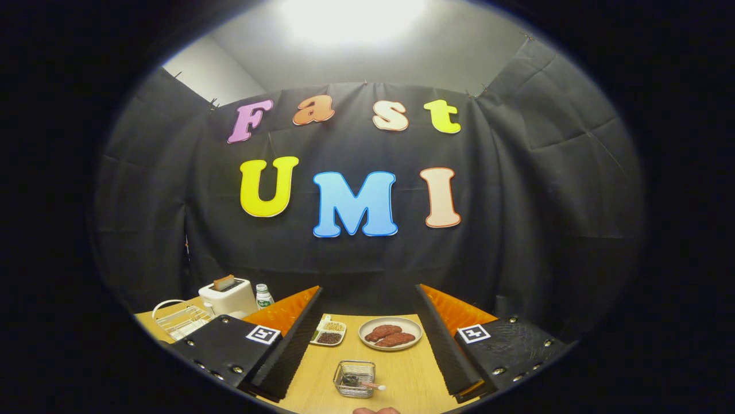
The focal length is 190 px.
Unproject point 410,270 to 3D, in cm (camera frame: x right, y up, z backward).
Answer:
(16.4, -27.7, -77.0)

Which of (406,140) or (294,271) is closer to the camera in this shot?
(294,271)

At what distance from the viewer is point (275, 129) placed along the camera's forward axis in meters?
0.771

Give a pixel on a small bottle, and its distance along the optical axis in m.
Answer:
(264,296), 0.456 m

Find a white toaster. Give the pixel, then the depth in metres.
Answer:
(228,296), 0.389 metres

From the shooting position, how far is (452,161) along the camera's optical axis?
2.700ft

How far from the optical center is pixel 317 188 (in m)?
0.767

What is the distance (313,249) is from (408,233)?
0.405 metres

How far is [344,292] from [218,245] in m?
0.683

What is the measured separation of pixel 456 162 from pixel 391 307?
0.842 meters

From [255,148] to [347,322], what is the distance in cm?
98.3

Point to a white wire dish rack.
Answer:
[181,319]

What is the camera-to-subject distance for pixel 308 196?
2.497ft

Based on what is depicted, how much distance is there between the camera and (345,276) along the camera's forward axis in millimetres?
748

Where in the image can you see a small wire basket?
(355, 378)

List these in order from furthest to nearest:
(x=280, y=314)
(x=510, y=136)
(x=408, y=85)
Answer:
(x=408, y=85)
(x=510, y=136)
(x=280, y=314)

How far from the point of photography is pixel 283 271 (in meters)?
0.726

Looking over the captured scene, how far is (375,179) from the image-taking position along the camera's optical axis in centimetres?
79.0

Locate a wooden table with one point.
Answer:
(402, 374)

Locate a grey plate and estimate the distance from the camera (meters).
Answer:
(390, 333), 0.487 meters

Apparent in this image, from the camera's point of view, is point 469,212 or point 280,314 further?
point 469,212

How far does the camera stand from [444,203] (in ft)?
2.610

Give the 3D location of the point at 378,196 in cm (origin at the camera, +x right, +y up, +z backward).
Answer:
(2.2, 8.4, -78.5)
